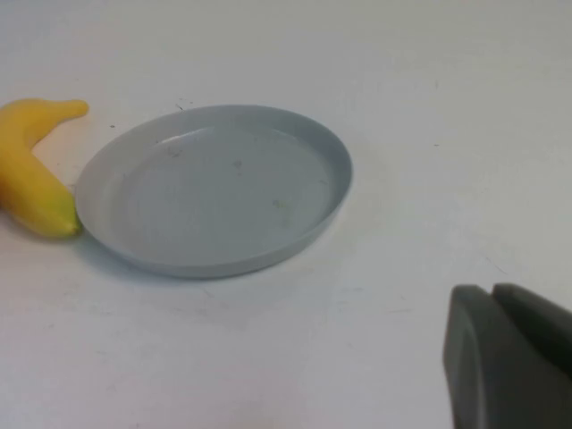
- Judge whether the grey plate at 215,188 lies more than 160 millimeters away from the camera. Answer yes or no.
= yes
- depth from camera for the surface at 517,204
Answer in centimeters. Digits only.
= 38.1
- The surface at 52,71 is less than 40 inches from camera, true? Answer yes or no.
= yes
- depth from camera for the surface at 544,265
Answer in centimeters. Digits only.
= 33.5
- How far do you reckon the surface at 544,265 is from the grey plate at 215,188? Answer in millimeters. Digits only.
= 226
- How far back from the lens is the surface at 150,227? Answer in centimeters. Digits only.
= 36.8
